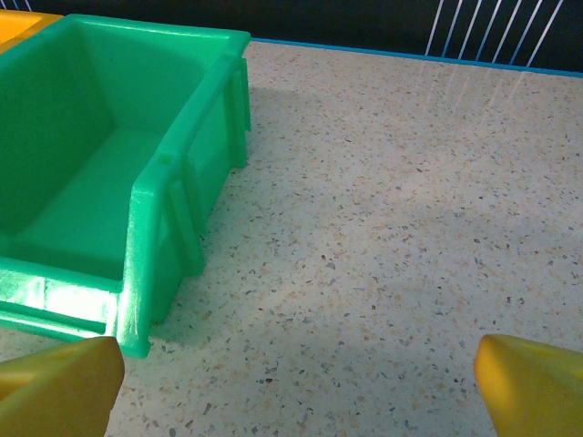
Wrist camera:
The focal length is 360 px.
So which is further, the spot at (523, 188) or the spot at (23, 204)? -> The spot at (523, 188).
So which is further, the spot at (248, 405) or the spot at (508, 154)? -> The spot at (508, 154).
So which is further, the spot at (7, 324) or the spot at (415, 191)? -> The spot at (415, 191).
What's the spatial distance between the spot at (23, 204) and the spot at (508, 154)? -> 0.325 m.
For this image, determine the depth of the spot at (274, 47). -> 0.385 m.
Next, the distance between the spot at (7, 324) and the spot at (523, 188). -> 0.298 m.
